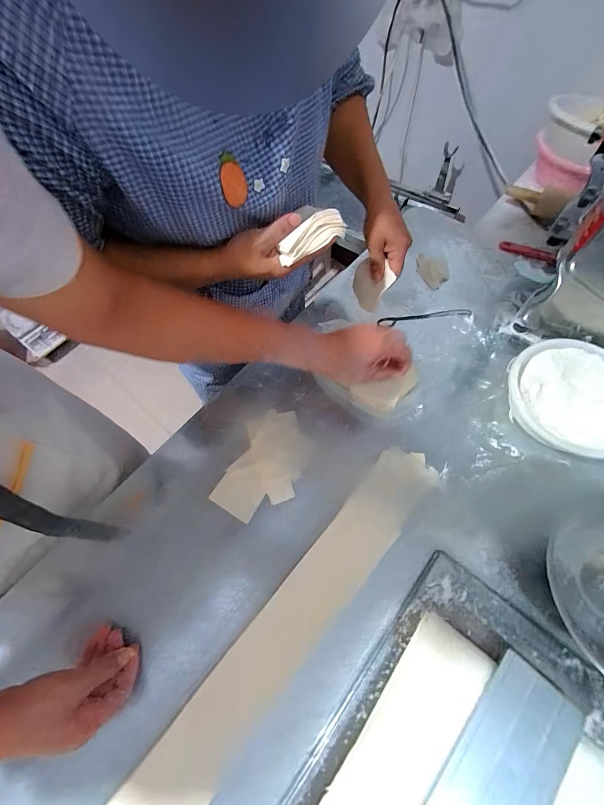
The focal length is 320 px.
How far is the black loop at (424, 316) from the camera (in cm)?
62.5
